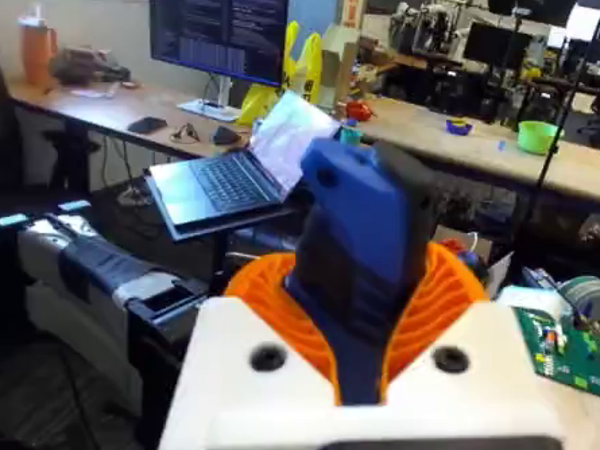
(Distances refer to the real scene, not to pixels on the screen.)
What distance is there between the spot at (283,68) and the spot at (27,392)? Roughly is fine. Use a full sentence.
The distance separating the spot at (283,68) and the spot at (27,392) is roughly 1.4 meters.
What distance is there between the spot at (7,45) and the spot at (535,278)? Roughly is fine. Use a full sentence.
The distance separating the spot at (7,45) and the spot at (535,278) is roughly 2.2 meters.
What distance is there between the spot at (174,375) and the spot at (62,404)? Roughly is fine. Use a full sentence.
The distance separating the spot at (174,375) and the spot at (62,404) is roughly 1.5 meters.
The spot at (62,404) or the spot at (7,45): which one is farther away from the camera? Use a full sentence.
Between the spot at (7,45) and the spot at (62,404), the one that lies farther from the camera is the spot at (7,45).
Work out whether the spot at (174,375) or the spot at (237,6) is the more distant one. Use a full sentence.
Depth comparison of the spot at (174,375) and the spot at (237,6): the farther is the spot at (237,6).
